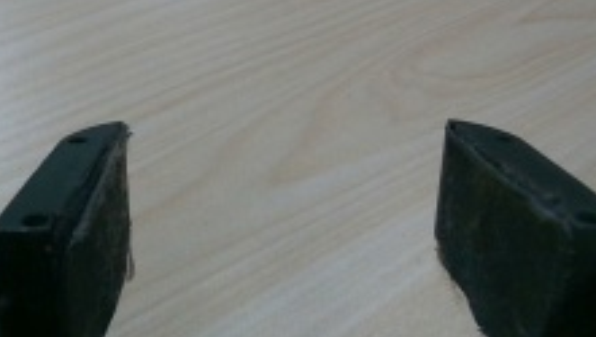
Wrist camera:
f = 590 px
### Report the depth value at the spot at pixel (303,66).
approximately 0.238 m

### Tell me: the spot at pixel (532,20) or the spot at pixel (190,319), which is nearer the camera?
the spot at pixel (190,319)

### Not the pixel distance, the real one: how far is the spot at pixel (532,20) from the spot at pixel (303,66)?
approximately 0.119 m

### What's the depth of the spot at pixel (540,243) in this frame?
approximately 0.078 m

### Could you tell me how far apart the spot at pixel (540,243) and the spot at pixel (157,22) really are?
approximately 0.207 m

